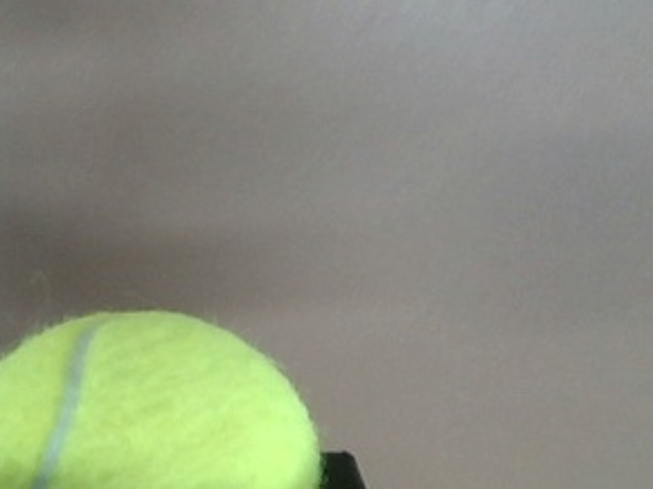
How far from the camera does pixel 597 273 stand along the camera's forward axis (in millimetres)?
321

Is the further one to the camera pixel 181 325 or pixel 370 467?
pixel 370 467

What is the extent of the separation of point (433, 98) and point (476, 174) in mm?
31

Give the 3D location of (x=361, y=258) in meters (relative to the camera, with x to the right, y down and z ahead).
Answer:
(0.011, 0.004, 0.309)

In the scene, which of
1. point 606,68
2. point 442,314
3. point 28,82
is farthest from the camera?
point 442,314

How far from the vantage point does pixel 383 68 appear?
11.36 inches

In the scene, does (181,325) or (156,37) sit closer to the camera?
(181,325)

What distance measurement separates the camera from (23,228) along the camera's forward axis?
29.1 centimetres

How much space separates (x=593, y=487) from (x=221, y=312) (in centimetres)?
15.5

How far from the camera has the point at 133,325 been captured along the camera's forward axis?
14.6 cm

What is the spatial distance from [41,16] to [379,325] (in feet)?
0.517

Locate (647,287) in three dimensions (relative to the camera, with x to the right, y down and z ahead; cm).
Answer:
(11.0, 1.4, 32.5)

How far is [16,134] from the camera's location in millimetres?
280

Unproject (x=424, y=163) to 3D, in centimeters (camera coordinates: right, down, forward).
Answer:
(3.2, -2.8, 30.1)

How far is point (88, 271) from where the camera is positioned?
299 millimetres

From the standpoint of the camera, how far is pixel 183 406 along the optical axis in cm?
13.5

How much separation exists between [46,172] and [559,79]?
174 mm

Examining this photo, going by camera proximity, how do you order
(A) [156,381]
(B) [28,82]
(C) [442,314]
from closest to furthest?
1. (A) [156,381]
2. (B) [28,82]
3. (C) [442,314]

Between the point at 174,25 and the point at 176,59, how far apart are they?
1.1 centimetres

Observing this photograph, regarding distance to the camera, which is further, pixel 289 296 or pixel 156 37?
pixel 289 296

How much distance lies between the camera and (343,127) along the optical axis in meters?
0.293

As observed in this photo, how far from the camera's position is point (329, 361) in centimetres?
32.0
